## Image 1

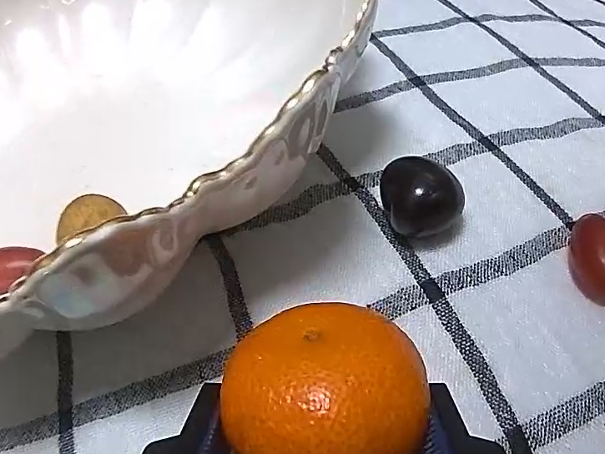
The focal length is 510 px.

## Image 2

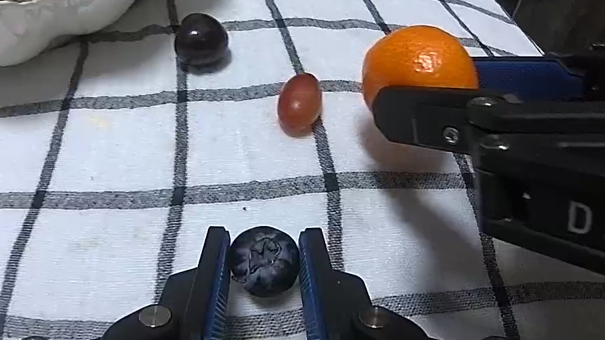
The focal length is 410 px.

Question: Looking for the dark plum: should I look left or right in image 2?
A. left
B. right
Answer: A.

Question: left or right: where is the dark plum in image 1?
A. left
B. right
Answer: B.

